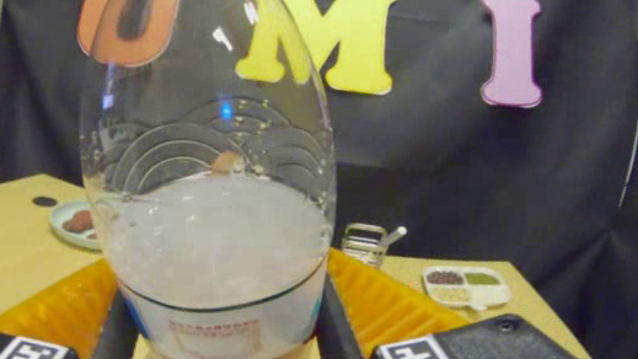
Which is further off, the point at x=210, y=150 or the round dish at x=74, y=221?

round dish at x=74, y=221

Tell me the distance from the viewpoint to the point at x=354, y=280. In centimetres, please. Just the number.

12.9

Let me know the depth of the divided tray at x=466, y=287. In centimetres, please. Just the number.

63.6

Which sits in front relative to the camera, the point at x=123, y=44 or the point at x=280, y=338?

point at x=123, y=44

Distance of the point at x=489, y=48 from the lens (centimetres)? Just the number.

79.2

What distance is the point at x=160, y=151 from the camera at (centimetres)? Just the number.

7.9

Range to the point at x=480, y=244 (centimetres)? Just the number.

86.9

